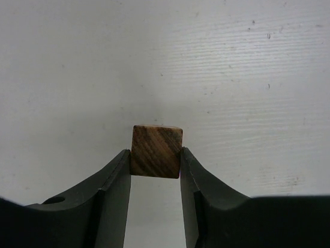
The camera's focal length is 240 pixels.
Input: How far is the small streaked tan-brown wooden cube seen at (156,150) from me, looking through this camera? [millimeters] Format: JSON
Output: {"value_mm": 135}
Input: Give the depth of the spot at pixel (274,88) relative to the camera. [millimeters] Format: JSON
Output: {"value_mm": 216}
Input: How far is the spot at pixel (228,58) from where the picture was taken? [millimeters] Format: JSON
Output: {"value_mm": 215}
